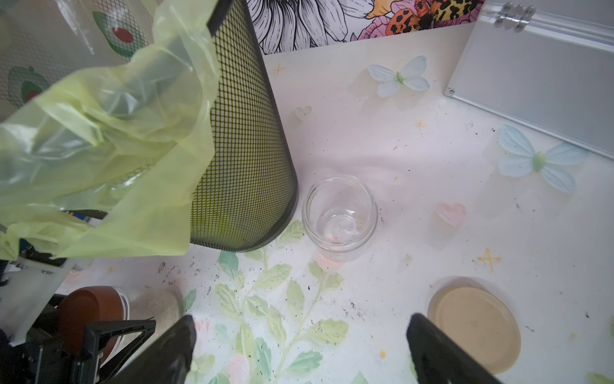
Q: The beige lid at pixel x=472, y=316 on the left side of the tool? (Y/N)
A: N
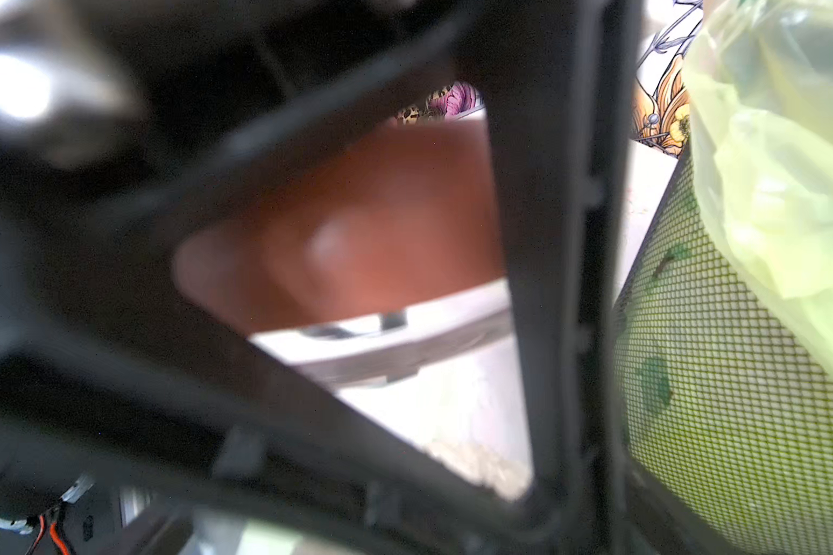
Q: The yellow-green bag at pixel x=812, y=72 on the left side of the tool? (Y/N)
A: N
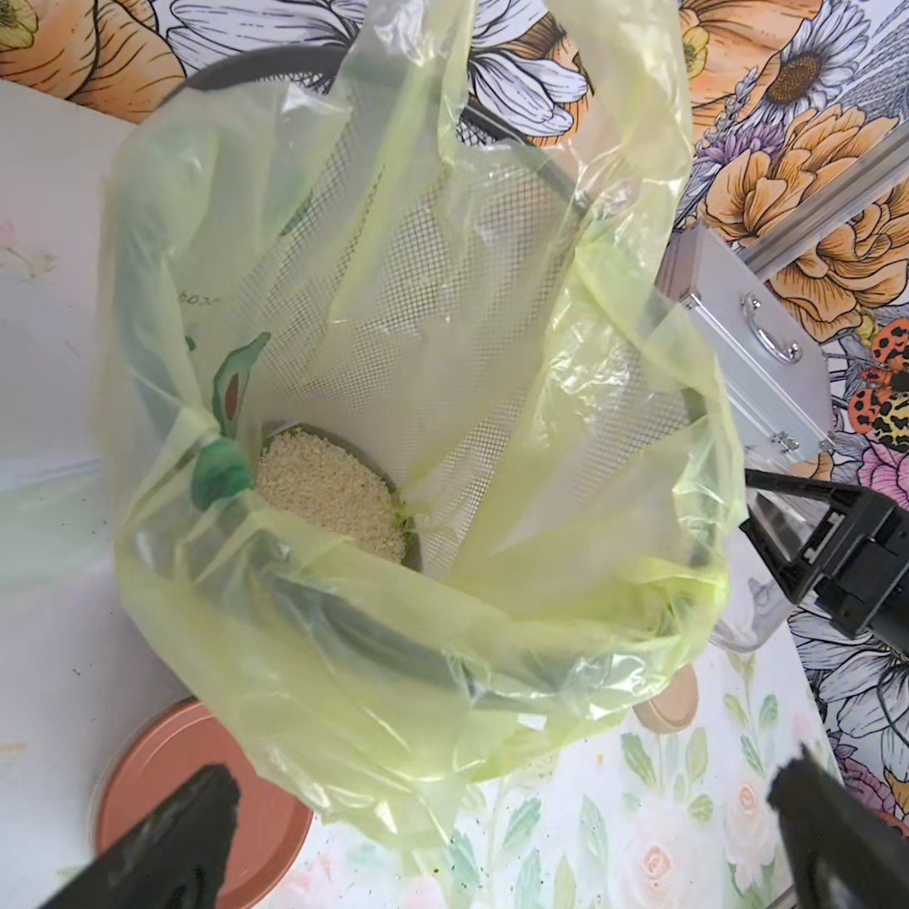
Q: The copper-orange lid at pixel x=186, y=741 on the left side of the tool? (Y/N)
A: Y
